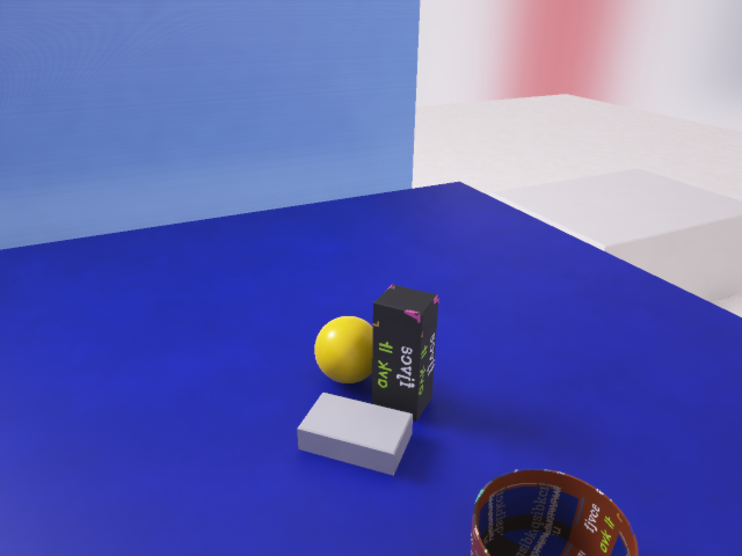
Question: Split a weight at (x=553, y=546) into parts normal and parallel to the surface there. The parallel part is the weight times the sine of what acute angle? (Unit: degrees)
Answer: 0

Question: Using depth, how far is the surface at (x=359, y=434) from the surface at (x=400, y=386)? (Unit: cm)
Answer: 4.1

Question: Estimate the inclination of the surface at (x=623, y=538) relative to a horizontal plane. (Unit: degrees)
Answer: 88

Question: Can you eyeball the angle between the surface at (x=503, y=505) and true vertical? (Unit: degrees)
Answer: 5

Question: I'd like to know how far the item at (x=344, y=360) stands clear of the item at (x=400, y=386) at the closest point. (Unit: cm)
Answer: 0.6

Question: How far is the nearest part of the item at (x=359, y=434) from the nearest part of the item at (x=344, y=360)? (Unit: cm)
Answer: 1.8

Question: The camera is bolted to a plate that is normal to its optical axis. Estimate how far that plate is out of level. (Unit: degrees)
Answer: 63

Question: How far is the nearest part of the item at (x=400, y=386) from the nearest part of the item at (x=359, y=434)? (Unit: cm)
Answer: 1.1

